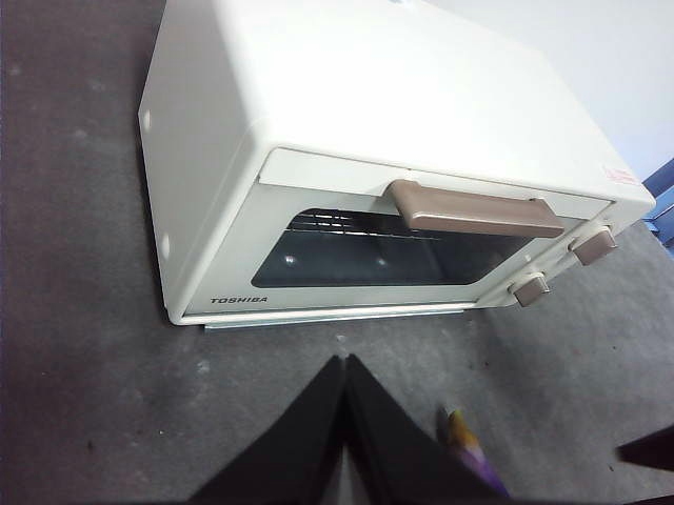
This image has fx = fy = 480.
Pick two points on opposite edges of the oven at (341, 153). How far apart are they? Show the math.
Actual span ≈ 39.0 cm
Edges: (144, 168), (602, 135)
Span in the image = sqrt((602 - 144)^2 + (168 - 135)^2) = 459 px
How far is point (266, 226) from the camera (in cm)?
26.3
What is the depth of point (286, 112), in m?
0.221
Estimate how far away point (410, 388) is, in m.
0.430
